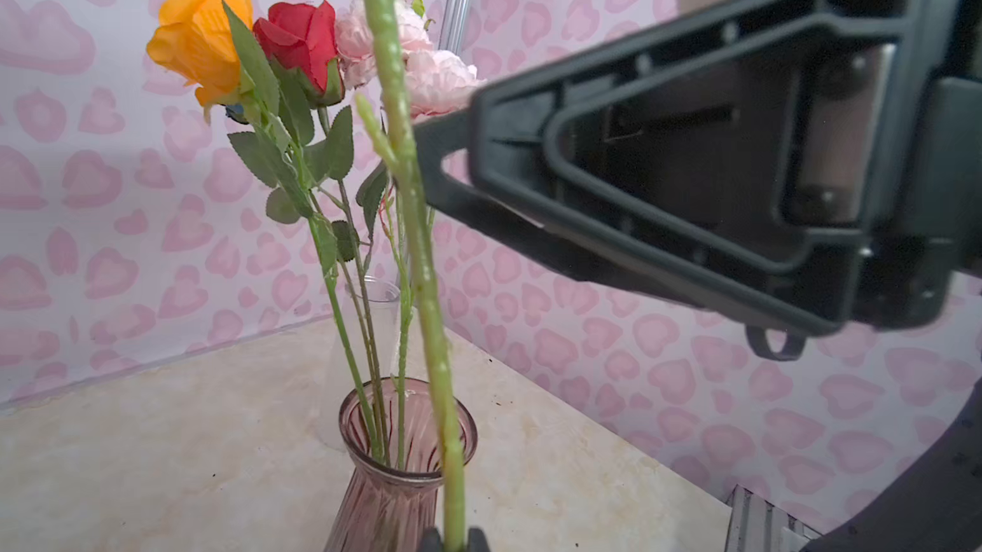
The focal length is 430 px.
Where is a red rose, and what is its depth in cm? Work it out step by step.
Location: (294, 34)
Endpoints: (283, 66), (328, 2)
Size in the image = sqrt((328 - 283)^2 + (66 - 2)^2) = 78 px
Actual size ≈ 5.2 cm
Distance from the camera = focal length * actual size / size in the image = 430 * 5.2 / 78 = 28.7 cm
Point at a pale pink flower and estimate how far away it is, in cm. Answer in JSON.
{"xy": [451, 74], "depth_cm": 27.4}
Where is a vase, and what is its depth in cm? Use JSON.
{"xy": [387, 509], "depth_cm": 29.2}
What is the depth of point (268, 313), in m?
0.758
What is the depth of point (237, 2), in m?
0.271
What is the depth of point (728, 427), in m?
0.680
